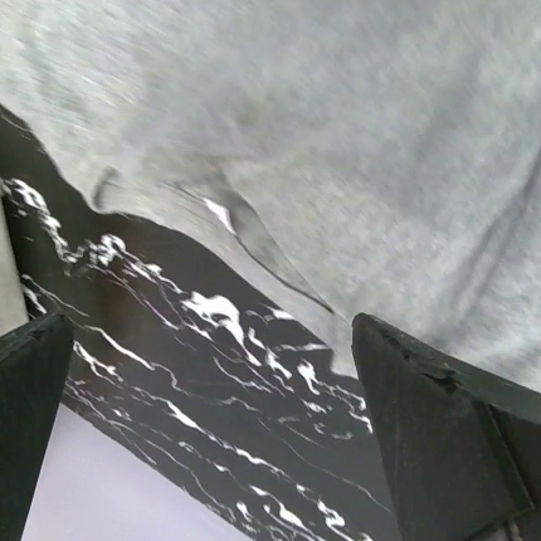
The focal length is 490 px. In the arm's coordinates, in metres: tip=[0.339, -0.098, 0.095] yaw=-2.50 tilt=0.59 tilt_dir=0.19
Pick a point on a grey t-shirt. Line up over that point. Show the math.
Grey t-shirt: at (390, 122)
Where the gripper would land: (320, 204)
Offset right in the picture ≈ 0.022 m
Offset up in the picture ≈ 0.041 m
Picture right, in the arm's axes = (cos(yaw), sin(yaw)) = (cos(-2.50), sin(-2.50)) = (-0.801, -0.598)
Picture up, in the arm's axes = (-sin(yaw), cos(yaw)) = (0.598, -0.801)
Move = offset right × picture right + offset up × picture up = 0.022 × (-0.801, -0.598) + 0.041 × (0.598, -0.801) = (0.007, -0.046) m
Goal = tip + move = (0.339, -0.098) + (0.007, -0.046) = (0.346, -0.144) m
Distance to move = √(0.007² + (-0.046)²) = 0.047 m
Lined up before moving (within 0.02 m)? 0.047 ≥ 0.02, so no
